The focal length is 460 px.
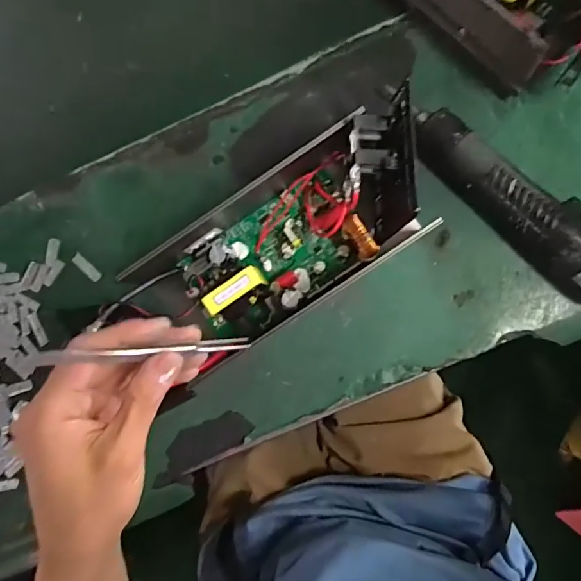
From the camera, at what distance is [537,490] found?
102.4cm

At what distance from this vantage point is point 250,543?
1.488ft

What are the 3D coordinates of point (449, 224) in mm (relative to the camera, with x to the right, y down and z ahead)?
(133, -55, 386)

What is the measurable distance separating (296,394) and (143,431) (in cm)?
16.3

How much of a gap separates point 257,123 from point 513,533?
0.49 metres

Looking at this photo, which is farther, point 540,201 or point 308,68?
point 308,68

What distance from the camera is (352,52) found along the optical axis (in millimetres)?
401

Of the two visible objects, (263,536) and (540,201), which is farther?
(263,536)

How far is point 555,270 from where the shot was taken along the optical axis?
0.35m

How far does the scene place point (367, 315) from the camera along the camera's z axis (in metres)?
0.39

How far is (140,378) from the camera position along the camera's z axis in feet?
0.82

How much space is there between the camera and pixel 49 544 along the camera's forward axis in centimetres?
24.5

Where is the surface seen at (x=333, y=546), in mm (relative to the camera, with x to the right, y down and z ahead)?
(35, 213, 385)

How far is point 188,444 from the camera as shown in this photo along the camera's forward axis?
1.297 feet

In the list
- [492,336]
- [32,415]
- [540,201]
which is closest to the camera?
[32,415]

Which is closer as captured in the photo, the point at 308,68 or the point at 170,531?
the point at 308,68

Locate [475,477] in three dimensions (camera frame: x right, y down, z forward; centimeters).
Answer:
(19.0, 19.2, 47.5)

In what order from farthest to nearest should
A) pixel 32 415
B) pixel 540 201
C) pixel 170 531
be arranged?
pixel 170 531 > pixel 540 201 > pixel 32 415

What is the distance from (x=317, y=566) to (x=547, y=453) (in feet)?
2.90

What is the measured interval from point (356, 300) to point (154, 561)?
902mm

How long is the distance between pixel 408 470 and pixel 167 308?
11.47 inches

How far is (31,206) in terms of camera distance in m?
0.41

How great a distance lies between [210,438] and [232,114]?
0.28 metres
